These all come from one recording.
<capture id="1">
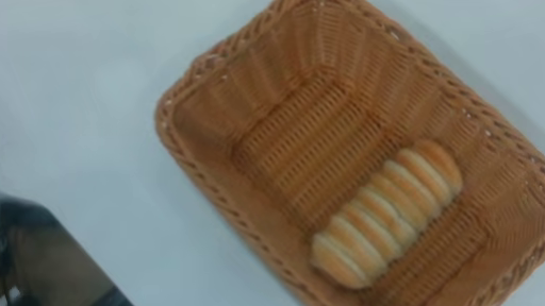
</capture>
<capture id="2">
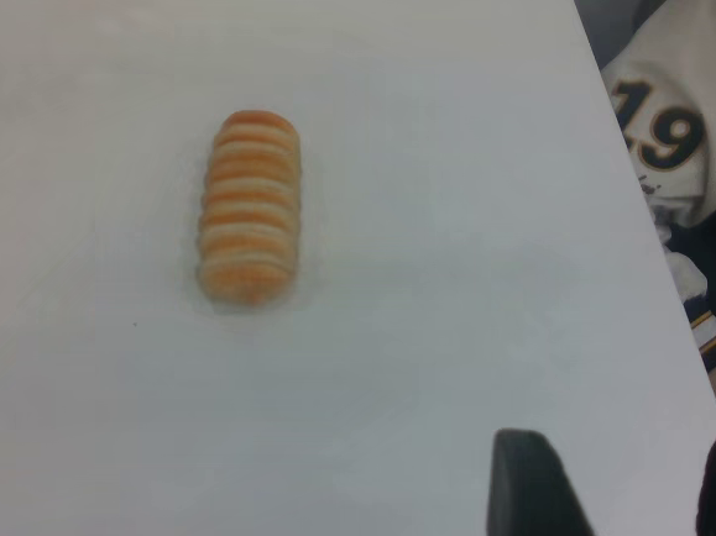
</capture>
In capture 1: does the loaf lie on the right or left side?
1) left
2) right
2

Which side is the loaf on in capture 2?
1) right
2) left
2

